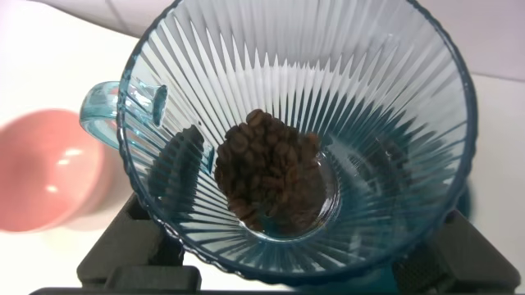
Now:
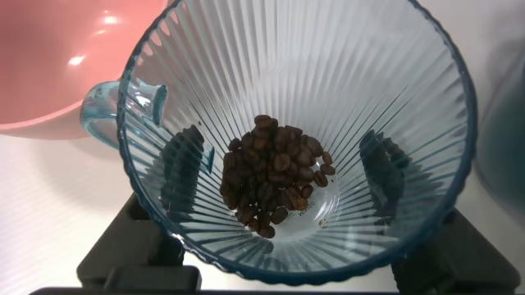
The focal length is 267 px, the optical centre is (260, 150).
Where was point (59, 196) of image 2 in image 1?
[53, 252]
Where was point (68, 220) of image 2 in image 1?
[59, 265]
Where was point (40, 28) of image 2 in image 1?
[38, 158]
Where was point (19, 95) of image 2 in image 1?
[29, 201]
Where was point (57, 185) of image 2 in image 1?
[52, 246]
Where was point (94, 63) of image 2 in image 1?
[70, 172]
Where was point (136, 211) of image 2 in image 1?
on the gripper
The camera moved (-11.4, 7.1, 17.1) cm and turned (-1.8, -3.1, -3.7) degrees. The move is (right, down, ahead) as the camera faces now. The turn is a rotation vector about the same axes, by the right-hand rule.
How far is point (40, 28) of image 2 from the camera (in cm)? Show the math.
In image 1: (38, 158)
Lens distortion: small
Without the rotation = (38, 158) rotated by (1.8, 3.1, 3.7) degrees = (62, 136)
Shift in y = 136 - 28 = 108 px
Pixels from centre = 136 - 150 = -14 px
Depth = (focal length · move down - pixels from centre · move ahead) / shift = (267 · 7.1 - (-14) · 17.1) / 108 = (1895.7 - (-239.4)) / 108 = 2135.1 / 108 = 19.8 cm
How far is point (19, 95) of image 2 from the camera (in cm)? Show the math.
In image 1: (29, 201)
Lens distortion: small
Without the rotation = (29, 201) rotated by (1.8, 3.1, 3.7) degrees = (52, 177)
Shift in y = 177 - 95 = 82 px
Pixels from centre = 177 - 150 = 27 px
Depth = (focal length · move down - pixels from centre · move ahead) / shift = (267 · 7.1 - 27 · 17.1) / 82 = (1895.7 - 461.7) / 82 = 1434 / 82 = 17.5 cm
